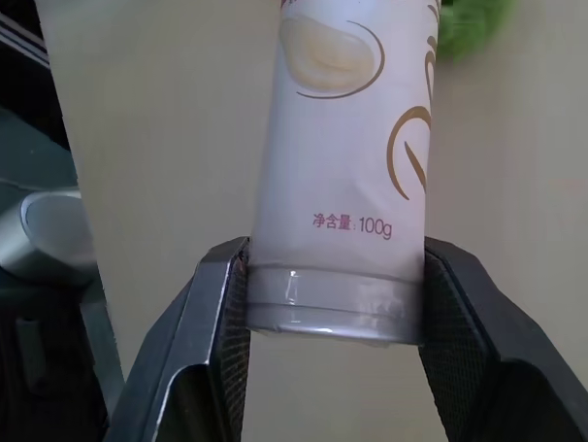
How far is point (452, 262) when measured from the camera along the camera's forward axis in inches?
2.95

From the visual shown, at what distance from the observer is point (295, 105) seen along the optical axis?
0.290 ft

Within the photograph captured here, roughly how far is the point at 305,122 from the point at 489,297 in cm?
5.1

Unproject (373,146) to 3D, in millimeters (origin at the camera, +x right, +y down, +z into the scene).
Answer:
(17, -16, 82)

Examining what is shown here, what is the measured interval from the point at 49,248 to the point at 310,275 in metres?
0.348

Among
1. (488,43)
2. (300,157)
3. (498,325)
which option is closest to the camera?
(498,325)

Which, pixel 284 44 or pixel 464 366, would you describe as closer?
pixel 464 366

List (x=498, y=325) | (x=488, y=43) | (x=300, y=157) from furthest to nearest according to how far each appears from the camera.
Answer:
(x=488, y=43), (x=300, y=157), (x=498, y=325)

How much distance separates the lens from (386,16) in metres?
0.088

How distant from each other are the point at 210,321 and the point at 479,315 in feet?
0.146

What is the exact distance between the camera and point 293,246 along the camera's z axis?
0.078 metres

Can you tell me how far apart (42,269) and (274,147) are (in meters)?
0.329

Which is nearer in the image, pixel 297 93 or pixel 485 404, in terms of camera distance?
pixel 485 404

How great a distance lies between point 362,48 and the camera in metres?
0.086

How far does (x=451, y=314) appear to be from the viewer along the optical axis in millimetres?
69

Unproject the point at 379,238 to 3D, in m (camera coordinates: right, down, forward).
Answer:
(0.017, 0.003, 0.077)

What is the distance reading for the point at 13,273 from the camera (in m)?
0.312

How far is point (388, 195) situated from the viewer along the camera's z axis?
0.080m

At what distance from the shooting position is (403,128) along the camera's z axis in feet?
0.281

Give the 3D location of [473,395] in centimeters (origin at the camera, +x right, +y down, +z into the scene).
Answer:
(2.9, 2.8, 6.1)
